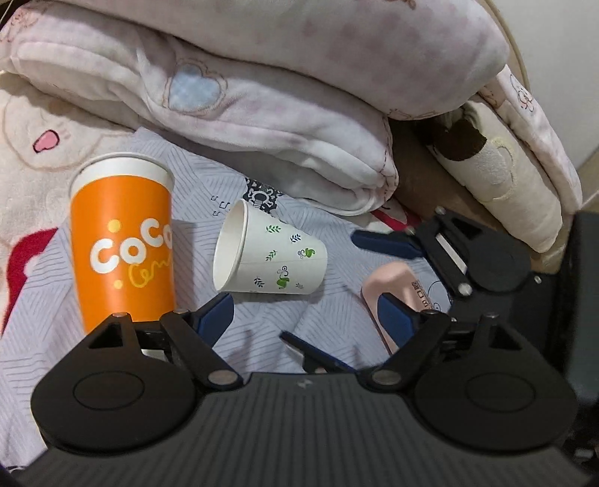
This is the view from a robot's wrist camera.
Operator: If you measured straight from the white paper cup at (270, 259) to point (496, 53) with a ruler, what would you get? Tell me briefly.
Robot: Roughly 320 mm.
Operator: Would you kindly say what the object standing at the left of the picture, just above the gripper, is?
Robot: It is a tall orange paper cup with a white rim and white lettering.
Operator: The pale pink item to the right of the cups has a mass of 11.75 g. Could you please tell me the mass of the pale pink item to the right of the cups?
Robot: Its mass is 11.75 g.
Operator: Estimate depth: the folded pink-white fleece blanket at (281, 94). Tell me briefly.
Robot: Depth: 260 mm.
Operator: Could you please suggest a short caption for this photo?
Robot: Robot gripper near cups and folded bedding
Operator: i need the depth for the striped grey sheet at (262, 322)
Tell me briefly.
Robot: Somewhere near 219 mm.
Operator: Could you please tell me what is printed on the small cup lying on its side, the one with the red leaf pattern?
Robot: The leaf pattern on that cup is actually green, not red, and it is printed on a white background.
